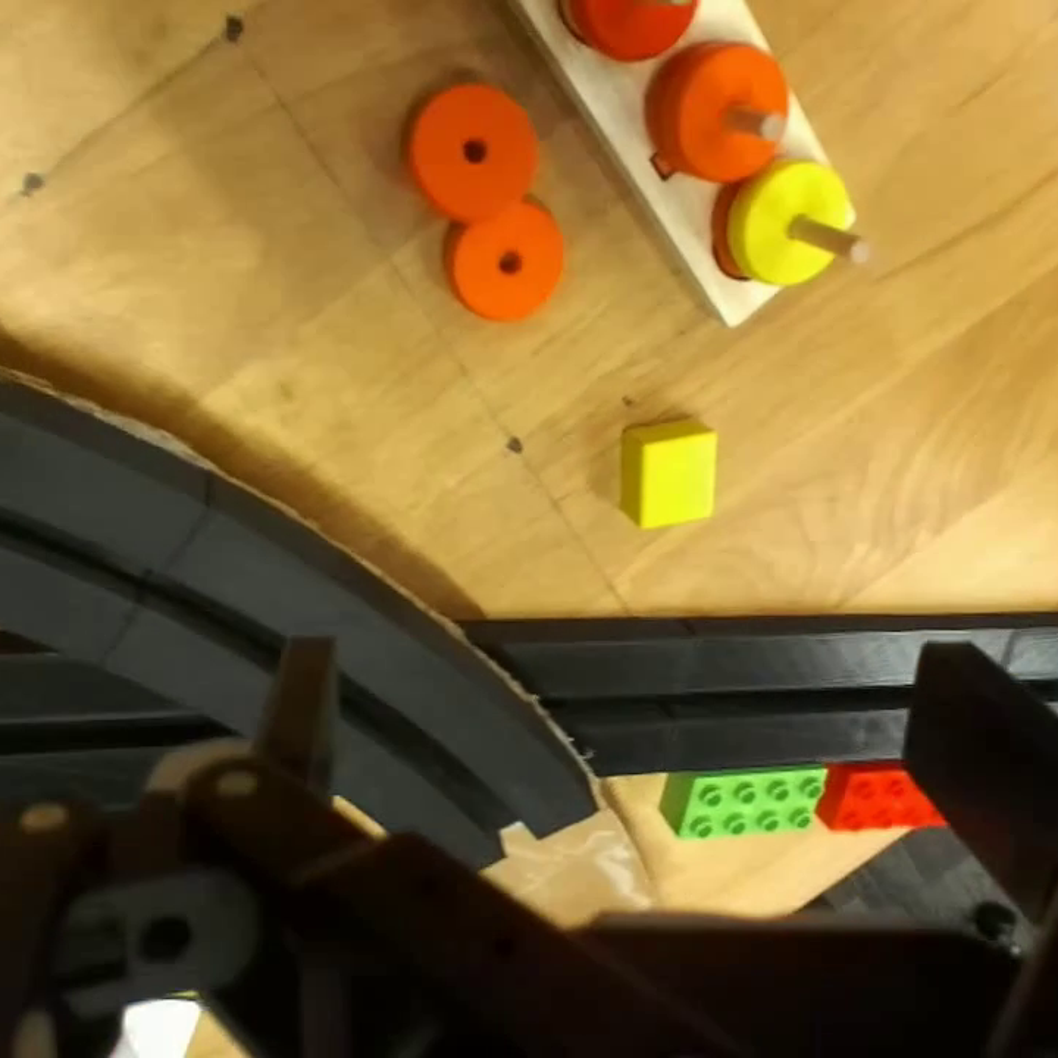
> depth of the wooden platform
Report lengths in metres.
0.333
> Before the grasp: does the yellow block fit within a 0.07 meters grip aperture? Write 1 for yes and 0 for no.
1
> Estimate how far from the lens the yellow block is. Report lengths in metres.
0.370
> The wooden platform @ (691,221) and the yellow block @ (670,473): distance? Report lengths in metres.
0.085
